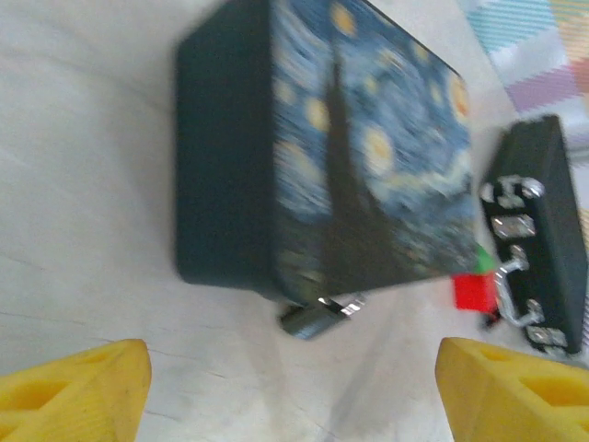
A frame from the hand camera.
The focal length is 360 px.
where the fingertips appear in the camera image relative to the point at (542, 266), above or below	below
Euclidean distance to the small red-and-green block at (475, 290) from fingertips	32.9 centimetres
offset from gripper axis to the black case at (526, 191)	27.1 centimetres to the right, then 7.5 centimetres down
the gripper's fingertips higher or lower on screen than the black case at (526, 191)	lower
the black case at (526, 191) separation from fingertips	42.1 centimetres
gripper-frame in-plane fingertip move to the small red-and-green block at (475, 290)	18.7 centimetres to the right, then 14.8 centimetres down
